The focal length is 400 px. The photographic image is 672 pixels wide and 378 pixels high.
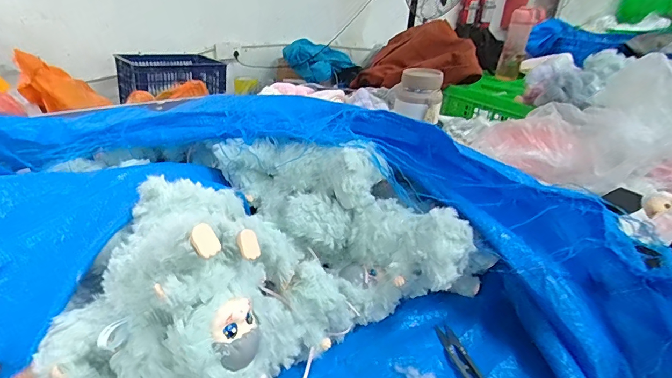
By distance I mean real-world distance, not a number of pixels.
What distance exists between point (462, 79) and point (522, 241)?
0.863 m

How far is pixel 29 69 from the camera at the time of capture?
1229 mm

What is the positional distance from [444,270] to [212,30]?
2.230m

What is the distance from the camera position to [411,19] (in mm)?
2111

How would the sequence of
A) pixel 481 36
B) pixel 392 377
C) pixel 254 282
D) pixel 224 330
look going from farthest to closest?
pixel 481 36 → pixel 392 377 → pixel 254 282 → pixel 224 330

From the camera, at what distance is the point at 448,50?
128.3 cm

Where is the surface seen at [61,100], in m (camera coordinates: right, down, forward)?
(-0.892, -0.288, 1.212)

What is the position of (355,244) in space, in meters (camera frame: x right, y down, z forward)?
(0.022, 0.070, 0.498)

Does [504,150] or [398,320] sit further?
[504,150]

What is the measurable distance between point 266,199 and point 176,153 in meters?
0.218

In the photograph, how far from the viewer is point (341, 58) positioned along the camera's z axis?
2505 millimetres

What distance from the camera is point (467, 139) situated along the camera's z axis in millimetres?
1028

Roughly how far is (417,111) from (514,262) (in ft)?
1.476

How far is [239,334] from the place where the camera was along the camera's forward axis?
0.997 ft

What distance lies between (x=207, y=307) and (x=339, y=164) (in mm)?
262

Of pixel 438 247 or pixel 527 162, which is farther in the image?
pixel 527 162

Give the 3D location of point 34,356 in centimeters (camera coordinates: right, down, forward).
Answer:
(-25.0, 13.9, 29.4)

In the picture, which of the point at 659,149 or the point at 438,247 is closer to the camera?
the point at 438,247

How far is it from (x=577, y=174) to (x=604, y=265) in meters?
0.393

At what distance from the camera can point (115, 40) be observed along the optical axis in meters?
1.995

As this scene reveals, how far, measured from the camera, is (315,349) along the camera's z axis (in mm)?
415

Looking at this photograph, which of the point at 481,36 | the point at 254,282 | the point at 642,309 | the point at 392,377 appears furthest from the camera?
the point at 481,36

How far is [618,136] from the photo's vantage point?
78.0 centimetres
